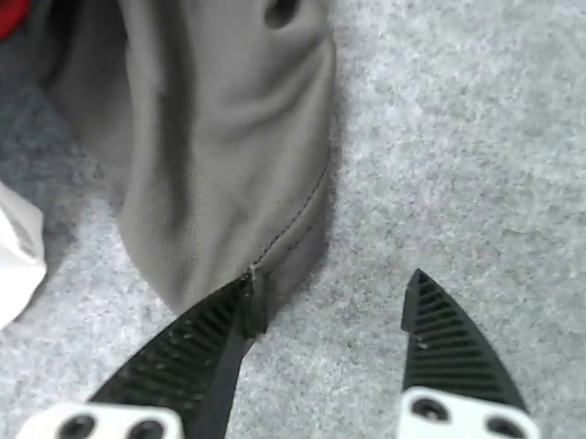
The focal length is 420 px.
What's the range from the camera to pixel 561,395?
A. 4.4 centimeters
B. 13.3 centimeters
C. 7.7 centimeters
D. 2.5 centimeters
B

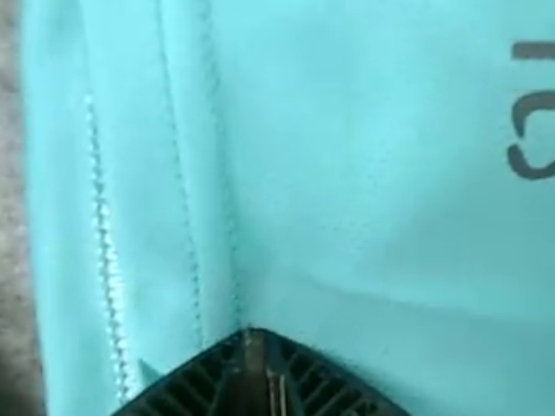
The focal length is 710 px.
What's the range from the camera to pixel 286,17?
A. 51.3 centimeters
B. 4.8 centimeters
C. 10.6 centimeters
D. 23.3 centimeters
C

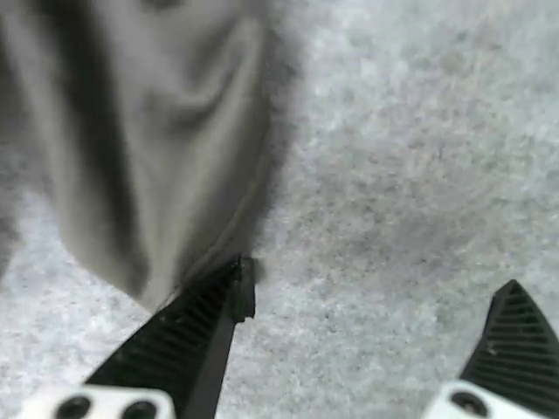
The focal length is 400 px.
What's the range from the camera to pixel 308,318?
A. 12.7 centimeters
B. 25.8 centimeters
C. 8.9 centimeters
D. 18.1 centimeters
A

